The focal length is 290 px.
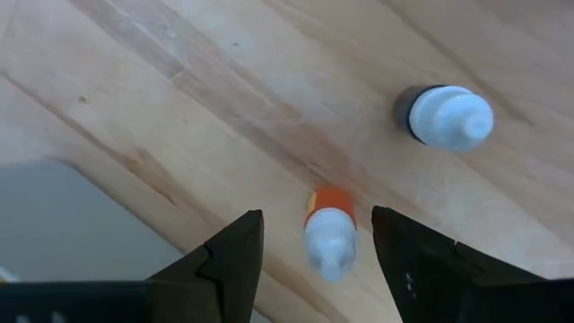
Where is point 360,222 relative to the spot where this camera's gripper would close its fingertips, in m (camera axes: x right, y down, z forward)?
(0.019, 0.005, 0.010)

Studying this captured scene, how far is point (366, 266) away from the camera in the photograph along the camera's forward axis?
0.12 meters

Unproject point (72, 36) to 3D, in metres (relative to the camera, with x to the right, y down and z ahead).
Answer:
(-0.088, -0.052, 0.116)

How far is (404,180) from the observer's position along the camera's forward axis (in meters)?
0.11

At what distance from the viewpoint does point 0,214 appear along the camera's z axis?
9.4 centimetres

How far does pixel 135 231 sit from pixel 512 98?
15.6 centimetres

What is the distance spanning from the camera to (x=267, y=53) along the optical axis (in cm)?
10.7

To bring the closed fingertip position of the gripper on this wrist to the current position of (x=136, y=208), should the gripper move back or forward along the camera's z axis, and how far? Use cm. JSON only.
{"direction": "forward", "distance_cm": 2.3}

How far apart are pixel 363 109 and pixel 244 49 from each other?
0.163 ft

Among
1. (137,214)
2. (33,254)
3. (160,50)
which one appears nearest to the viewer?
(33,254)

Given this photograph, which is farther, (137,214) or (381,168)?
(137,214)

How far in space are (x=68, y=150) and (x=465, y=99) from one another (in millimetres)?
154

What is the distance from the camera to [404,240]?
8.2cm

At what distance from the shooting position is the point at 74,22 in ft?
0.38

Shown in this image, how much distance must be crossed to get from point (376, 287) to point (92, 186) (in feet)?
0.44

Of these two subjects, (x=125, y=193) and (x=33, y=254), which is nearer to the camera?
(x=33, y=254)

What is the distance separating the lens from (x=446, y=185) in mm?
111

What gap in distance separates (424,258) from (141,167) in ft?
0.38

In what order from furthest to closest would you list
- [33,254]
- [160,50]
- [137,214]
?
1. [137,214]
2. [160,50]
3. [33,254]

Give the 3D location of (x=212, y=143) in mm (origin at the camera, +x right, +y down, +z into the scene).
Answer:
(-32, -9, 119)

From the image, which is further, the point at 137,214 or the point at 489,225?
the point at 137,214

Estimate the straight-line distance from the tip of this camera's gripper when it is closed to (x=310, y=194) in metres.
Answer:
0.01

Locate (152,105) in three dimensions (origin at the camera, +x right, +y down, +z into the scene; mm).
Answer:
(-56, -24, 119)

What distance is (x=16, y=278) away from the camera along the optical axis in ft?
0.27

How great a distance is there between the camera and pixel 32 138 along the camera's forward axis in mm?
131

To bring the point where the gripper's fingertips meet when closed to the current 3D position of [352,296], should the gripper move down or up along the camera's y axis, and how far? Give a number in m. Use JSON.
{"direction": "down", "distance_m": 0.040}
